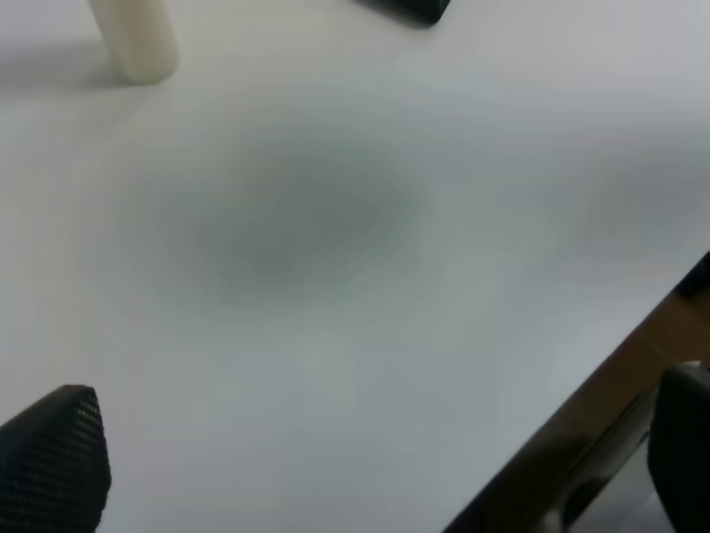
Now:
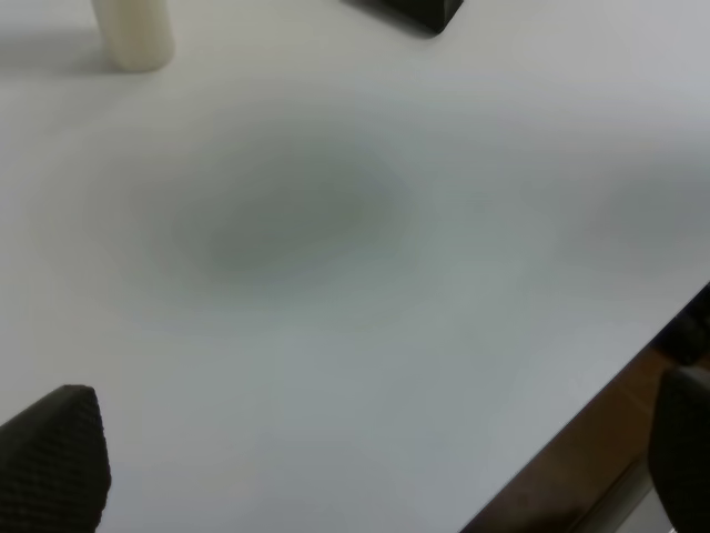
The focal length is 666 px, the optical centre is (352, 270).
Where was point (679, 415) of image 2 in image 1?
on the gripper
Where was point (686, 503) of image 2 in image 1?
on the gripper
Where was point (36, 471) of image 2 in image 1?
on the gripper
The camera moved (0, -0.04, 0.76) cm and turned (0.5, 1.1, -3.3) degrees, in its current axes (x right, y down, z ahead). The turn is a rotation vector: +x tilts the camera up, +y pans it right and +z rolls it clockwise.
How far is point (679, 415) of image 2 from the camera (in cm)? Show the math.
Match in image 1: it moves with the camera, so can't triangulate
Depth ≈ 11.2 cm
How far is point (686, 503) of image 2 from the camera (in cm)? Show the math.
Match in image 1: it moves with the camera, so can't triangulate
Depth ≈ 11.1 cm
